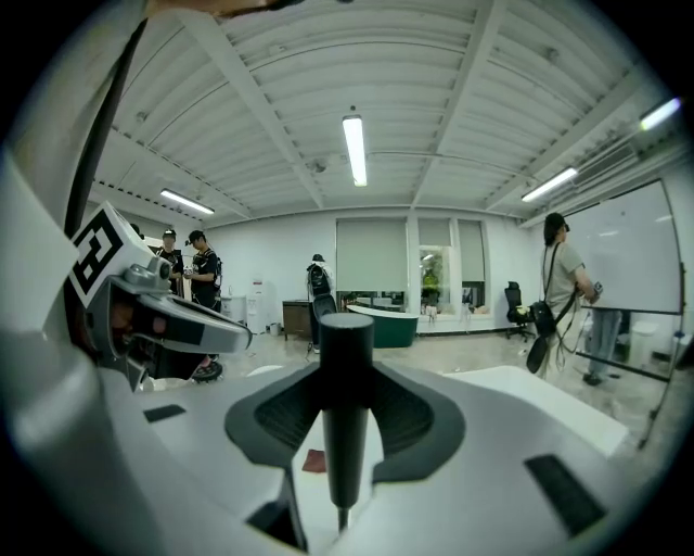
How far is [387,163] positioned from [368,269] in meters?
1.961

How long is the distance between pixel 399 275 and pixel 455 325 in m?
1.548

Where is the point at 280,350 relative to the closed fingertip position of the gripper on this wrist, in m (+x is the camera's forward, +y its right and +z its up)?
(2.222, -1.075, -1.058)

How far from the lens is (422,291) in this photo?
319.2 cm

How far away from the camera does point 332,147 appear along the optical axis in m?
1.835

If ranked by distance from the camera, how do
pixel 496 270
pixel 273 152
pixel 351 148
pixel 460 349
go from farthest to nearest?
pixel 496 270
pixel 460 349
pixel 273 152
pixel 351 148

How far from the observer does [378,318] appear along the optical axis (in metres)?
2.479

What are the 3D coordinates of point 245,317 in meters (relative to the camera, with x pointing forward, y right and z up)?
(3.504, -2.498, -0.933)

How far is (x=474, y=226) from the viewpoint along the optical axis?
3095 millimetres

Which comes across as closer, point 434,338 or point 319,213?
point 434,338

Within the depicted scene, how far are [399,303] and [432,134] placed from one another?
2.879 m

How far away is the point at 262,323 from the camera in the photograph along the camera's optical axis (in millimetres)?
3203

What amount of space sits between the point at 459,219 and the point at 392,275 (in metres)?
1.977

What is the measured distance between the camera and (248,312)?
307.7 cm

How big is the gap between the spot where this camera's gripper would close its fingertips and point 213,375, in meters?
1.770

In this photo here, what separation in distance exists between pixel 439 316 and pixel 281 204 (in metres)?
4.062

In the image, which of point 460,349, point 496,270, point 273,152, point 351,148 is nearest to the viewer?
point 351,148

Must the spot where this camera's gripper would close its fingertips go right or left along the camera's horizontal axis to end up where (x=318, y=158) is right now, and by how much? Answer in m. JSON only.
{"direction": "left", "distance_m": 0.399}

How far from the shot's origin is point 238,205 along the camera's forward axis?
2.999 metres

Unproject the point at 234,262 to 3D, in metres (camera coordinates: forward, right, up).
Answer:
(3.559, -2.834, 0.403)

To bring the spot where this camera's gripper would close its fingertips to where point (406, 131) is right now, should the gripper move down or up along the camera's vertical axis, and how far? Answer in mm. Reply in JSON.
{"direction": "up", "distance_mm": 1812}

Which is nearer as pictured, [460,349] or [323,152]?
[323,152]

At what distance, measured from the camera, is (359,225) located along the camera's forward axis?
340.0 centimetres

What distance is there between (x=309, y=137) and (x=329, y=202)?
1560mm

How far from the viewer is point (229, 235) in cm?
363.5

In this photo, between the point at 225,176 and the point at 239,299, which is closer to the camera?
the point at 225,176

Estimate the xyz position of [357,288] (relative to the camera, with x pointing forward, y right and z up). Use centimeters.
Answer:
(334.2, 14.9, -19.8)
